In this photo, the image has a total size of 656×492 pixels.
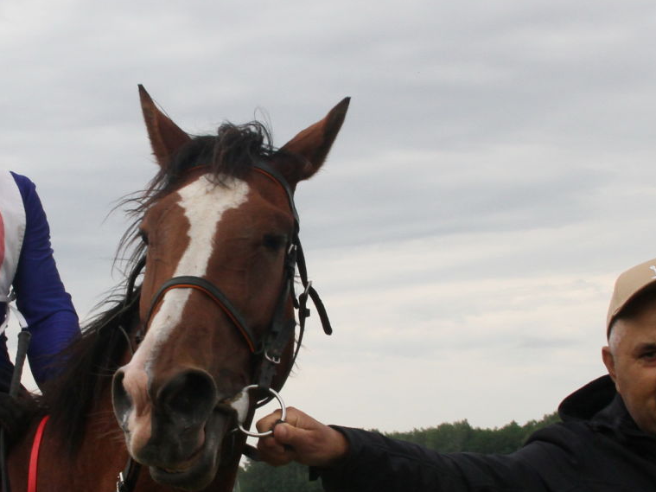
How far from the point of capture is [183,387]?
7.37 ft

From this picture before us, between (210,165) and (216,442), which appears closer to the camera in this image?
(216,442)

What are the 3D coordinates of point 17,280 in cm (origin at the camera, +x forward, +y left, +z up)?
(395, 121, -13)

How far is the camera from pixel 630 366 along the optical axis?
2821 millimetres

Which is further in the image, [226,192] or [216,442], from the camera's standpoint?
[226,192]

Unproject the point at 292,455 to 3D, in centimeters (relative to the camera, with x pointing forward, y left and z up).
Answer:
(247, 9, -50)

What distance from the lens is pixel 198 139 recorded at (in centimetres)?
305

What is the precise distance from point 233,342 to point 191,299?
0.15 metres

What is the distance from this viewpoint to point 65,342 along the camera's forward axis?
3.88 metres

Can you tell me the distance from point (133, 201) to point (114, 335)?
1.39 feet

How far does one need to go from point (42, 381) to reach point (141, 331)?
42.2 inches

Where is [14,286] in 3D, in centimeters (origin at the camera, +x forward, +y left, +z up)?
(396, 122, -16)

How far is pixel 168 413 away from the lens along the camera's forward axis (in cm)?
220

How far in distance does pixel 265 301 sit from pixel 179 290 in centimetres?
31

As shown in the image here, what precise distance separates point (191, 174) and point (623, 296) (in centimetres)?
124

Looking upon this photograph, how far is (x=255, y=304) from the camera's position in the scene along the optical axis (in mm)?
2671

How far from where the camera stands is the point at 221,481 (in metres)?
2.81

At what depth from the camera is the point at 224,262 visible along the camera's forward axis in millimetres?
2627

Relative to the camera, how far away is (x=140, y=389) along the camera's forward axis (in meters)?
2.19

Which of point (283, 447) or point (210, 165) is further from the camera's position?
point (210, 165)

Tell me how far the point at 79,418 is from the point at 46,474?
0.70ft
